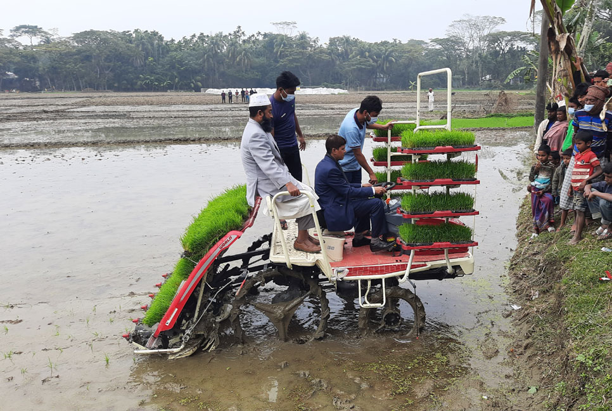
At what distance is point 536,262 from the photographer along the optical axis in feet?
21.5

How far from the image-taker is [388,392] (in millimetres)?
4535

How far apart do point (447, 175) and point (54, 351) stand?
4.56m

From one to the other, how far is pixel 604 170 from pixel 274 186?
366cm

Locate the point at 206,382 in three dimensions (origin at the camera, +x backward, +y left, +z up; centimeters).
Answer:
(-483, 94, -168)

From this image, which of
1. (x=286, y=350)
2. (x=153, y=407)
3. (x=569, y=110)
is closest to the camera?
(x=153, y=407)

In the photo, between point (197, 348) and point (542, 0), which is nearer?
point (197, 348)

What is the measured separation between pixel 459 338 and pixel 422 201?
1.64 meters

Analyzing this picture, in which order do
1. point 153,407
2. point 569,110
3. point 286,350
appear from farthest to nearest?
1. point 569,110
2. point 286,350
3. point 153,407

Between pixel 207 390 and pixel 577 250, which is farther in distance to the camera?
pixel 577 250

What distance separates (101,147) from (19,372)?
58.1ft

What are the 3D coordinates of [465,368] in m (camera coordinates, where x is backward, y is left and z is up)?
(-4.89, -1.53, -1.56)

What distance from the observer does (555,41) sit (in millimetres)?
8195

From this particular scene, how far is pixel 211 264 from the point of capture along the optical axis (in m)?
5.16

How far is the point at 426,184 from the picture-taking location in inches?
197

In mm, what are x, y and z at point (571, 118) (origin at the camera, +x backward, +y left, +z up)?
(-6863, -3574, 1171)

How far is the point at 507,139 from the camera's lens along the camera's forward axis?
2172 cm

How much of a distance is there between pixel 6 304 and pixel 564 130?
26.9ft

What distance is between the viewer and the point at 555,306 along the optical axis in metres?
5.17

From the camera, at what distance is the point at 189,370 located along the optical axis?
5.05 meters

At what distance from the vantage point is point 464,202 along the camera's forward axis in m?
5.03

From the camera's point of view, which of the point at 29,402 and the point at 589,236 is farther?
the point at 589,236

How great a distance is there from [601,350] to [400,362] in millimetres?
1797
